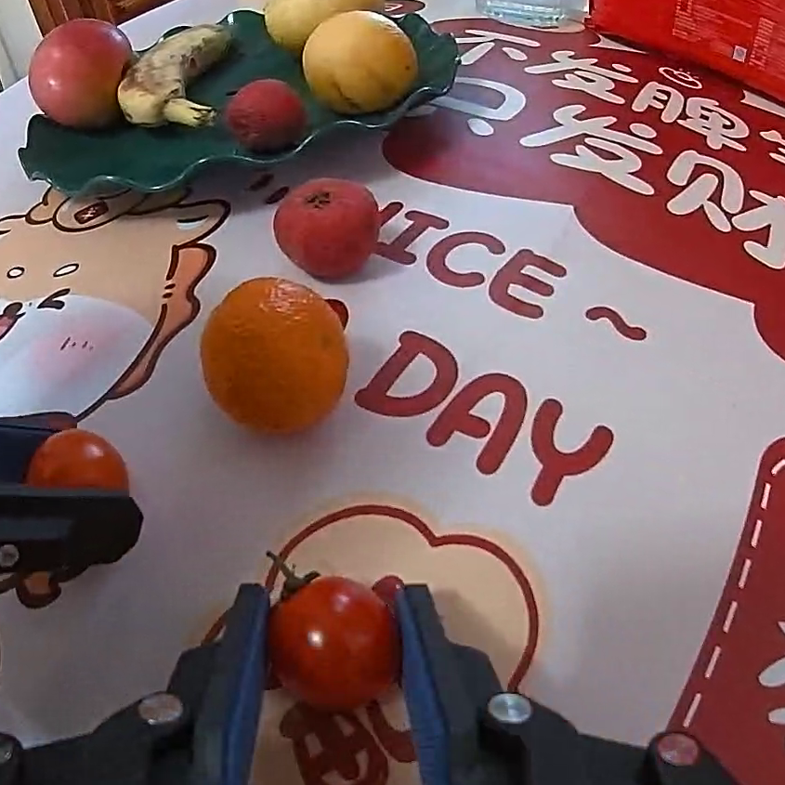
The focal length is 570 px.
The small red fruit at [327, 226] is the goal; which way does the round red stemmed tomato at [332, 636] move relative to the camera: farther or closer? farther
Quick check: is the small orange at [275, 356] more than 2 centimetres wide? yes
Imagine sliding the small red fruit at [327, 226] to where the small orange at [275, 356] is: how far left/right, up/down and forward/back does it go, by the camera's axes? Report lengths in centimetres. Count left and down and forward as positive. (1.2, 4.8, -3.4)
